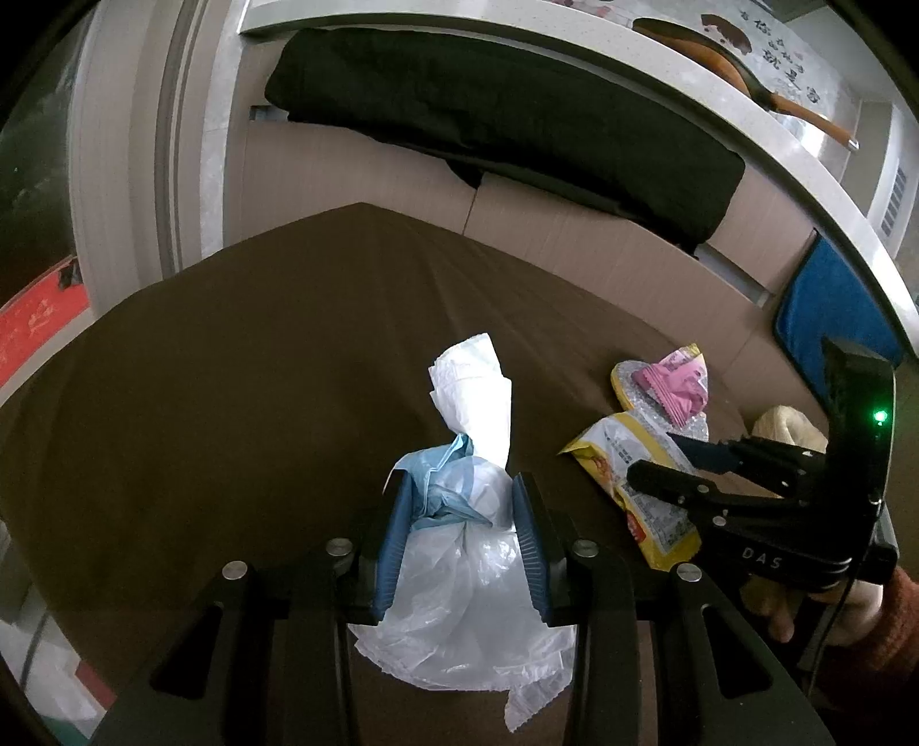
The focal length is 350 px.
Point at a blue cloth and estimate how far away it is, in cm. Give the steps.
Pixel: (438, 467)
Endpoints: (432, 447), (454, 523)
Size in pixels = √((454 - 432)² + (523 - 447)²) = 79 px
Actual size ≈ 2.8 cm
Depth = focal length × actual size / size in pixels = 350 × 2.8 / 79 = 12.4 cm
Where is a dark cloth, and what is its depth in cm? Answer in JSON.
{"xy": [531, 117], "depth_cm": 30.7}
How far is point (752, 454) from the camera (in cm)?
16.0
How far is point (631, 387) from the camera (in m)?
0.256
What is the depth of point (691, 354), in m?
0.264
